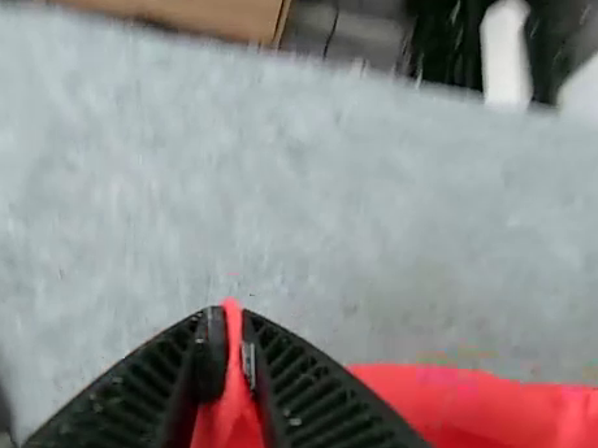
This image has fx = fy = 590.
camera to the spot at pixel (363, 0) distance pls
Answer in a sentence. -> I'd say 129.2 centimetres.
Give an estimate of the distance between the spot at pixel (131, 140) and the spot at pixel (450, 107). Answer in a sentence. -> The distance is about 21.8 centimetres.
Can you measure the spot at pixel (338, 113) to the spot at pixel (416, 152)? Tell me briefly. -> Straight line: 5.8 centimetres.
